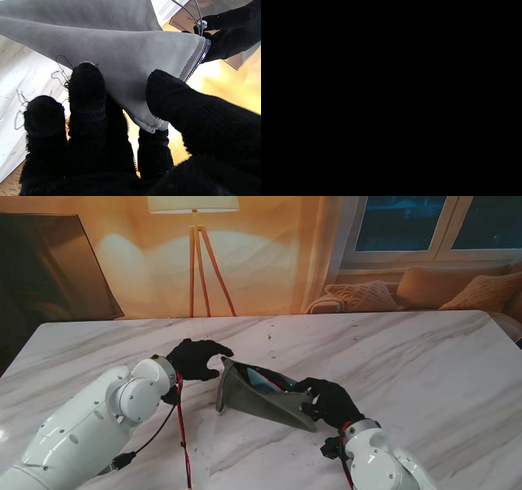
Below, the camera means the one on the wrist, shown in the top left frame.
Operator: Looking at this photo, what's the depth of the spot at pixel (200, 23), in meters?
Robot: 0.252m.
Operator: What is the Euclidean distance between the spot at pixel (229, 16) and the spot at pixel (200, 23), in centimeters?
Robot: 3.8cm.
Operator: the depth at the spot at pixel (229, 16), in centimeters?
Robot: 23.2cm.
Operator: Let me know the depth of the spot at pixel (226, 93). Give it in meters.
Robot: 0.647m.
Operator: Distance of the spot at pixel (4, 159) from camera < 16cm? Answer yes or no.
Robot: No.
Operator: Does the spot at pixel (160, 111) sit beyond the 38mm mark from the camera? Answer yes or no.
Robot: Yes.
